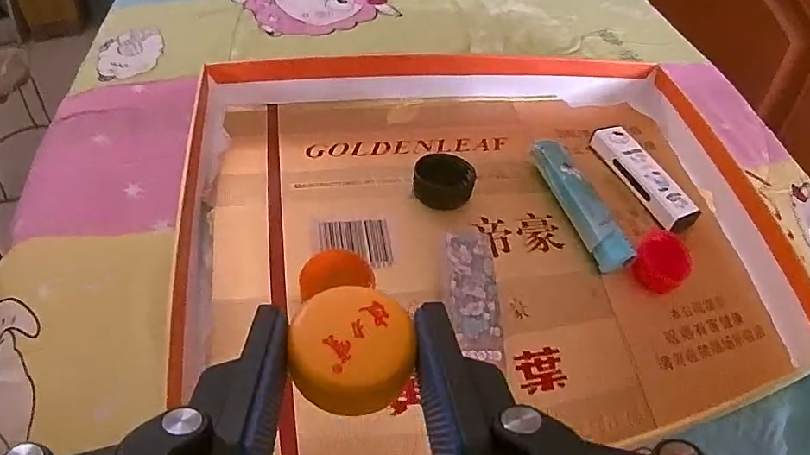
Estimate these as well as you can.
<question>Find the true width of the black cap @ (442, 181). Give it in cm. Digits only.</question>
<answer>3.0</answer>
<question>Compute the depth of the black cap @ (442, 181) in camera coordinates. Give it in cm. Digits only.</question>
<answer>25.3</answer>
